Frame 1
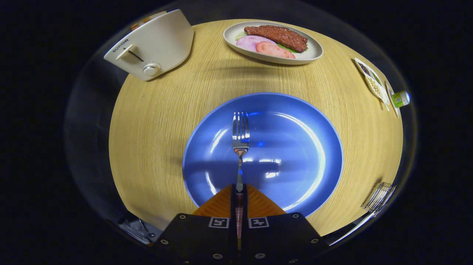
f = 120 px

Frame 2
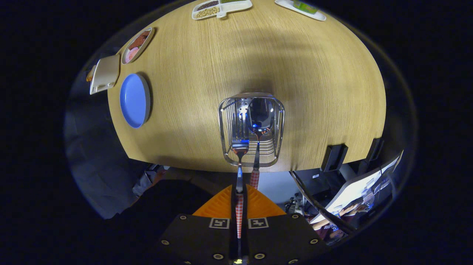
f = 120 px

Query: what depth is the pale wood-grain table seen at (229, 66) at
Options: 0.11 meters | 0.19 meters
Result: 0.19 meters
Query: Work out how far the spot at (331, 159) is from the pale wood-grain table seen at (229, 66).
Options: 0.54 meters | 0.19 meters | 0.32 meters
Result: 0.32 meters
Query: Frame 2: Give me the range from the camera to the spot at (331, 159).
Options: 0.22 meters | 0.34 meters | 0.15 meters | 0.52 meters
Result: 0.22 meters
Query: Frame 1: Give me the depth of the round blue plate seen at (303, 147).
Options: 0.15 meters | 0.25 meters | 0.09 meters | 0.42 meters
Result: 0.15 meters
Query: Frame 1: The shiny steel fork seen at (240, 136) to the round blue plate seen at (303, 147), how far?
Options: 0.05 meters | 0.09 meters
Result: 0.09 meters
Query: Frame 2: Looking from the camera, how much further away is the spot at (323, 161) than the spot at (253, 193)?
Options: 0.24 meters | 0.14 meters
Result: 0.14 meters
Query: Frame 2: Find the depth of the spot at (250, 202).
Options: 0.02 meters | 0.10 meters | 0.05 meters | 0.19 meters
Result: 0.10 meters
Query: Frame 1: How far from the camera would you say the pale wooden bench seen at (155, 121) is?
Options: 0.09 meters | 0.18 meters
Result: 0.18 meters
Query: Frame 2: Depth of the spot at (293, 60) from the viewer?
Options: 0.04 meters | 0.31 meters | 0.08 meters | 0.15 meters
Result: 0.15 meters
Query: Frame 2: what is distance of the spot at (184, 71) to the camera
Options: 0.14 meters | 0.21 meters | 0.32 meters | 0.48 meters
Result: 0.21 meters
